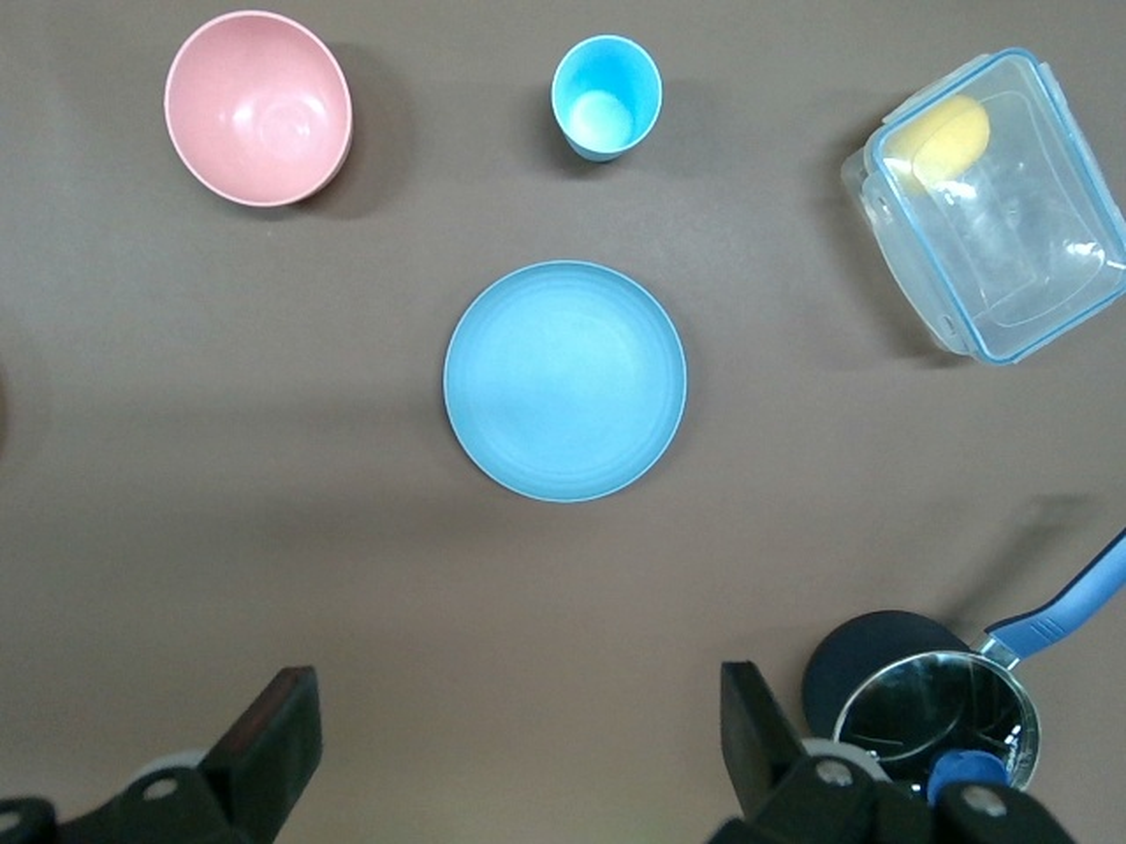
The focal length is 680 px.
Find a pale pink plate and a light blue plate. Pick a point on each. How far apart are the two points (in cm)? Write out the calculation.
Pale pink plate: pixel (255, 95), depth ≈ 53.2 cm
Light blue plate: pixel (565, 359), depth ≈ 58.0 cm
Gap across the image ≈ 31.8 cm
Depth gap = 58.0 - 53.2 = 4.8 cm
Total distance = √(gap across the image² + depth gap²) = √(31.8² + 4.8²) = 32.2 cm
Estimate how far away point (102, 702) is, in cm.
63.0
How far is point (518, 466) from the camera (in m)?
0.591
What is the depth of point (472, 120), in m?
0.548
